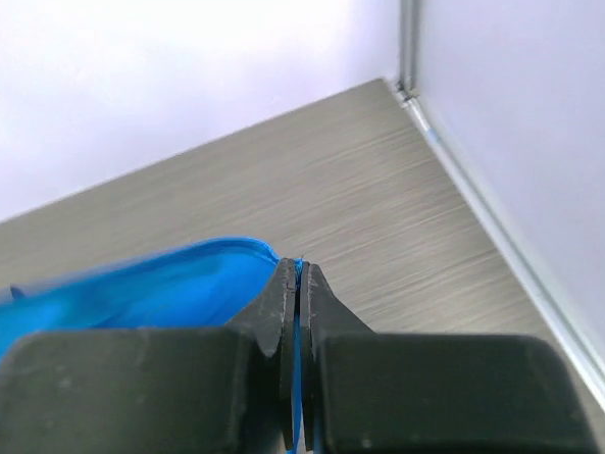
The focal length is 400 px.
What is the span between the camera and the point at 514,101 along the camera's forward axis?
491mm

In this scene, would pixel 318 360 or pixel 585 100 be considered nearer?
pixel 318 360

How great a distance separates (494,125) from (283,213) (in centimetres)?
33.7

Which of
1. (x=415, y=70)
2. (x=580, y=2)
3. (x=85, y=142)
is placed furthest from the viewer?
(x=415, y=70)

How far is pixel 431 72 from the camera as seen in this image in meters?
0.69

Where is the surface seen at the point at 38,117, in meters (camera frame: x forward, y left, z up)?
(0.627, 0.416, 0.172)

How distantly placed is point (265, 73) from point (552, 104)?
442 mm

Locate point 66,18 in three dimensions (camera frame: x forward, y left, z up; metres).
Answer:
(0.527, 0.313, 0.276)

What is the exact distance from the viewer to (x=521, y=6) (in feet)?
1.38

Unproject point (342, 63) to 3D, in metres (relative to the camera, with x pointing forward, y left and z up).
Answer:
(0.715, -0.072, 0.294)

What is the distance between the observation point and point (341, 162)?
67.2cm

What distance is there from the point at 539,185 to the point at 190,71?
540 mm

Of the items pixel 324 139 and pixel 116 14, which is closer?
pixel 116 14

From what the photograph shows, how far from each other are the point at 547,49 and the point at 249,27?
41.2cm

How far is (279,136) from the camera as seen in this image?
731mm

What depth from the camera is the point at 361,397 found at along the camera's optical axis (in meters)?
0.03

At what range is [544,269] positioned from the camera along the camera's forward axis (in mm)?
546

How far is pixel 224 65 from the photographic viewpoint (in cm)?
65.0

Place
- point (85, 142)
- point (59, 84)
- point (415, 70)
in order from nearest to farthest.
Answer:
point (59, 84)
point (85, 142)
point (415, 70)

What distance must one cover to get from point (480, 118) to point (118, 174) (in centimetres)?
64.5

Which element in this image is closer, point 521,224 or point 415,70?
point 521,224

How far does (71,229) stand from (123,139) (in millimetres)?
187

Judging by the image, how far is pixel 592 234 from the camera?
0.44 metres
